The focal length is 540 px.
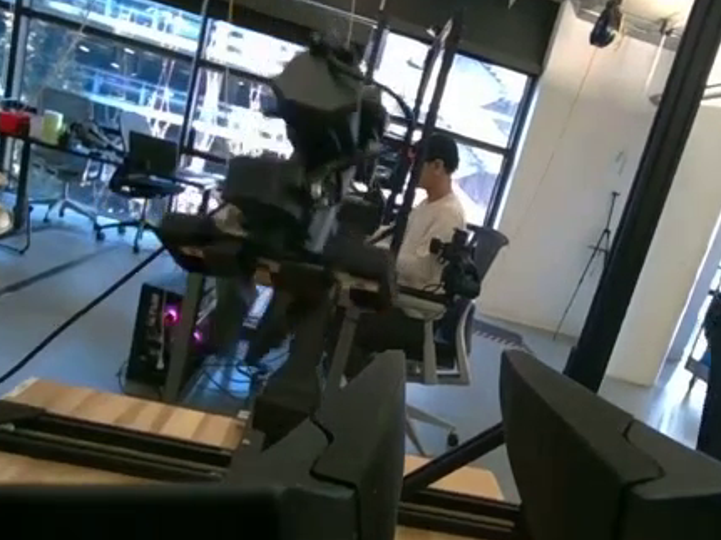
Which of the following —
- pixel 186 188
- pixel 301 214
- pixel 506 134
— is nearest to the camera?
pixel 301 214

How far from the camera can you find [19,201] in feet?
13.113

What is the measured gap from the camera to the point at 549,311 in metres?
4.719

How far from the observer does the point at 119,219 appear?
4.527 meters

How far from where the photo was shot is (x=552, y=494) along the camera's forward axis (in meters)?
0.076

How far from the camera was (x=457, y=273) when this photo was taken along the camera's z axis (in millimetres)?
2116

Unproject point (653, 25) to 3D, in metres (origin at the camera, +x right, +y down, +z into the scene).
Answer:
(2.397, -2.002, 4.265)

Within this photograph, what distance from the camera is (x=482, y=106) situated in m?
4.668

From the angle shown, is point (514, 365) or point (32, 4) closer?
point (514, 365)

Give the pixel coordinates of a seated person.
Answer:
(434,229)

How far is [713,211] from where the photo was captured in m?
4.065

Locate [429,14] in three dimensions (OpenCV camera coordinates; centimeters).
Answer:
(57.3, -210.8, 447.4)

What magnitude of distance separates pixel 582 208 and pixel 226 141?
10.001 ft

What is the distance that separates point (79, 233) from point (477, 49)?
11.878ft

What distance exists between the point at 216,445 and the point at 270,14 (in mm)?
4325

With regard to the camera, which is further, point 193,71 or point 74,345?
point 193,71

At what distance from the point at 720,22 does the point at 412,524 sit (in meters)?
0.726

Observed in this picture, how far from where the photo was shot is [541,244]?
15.281ft
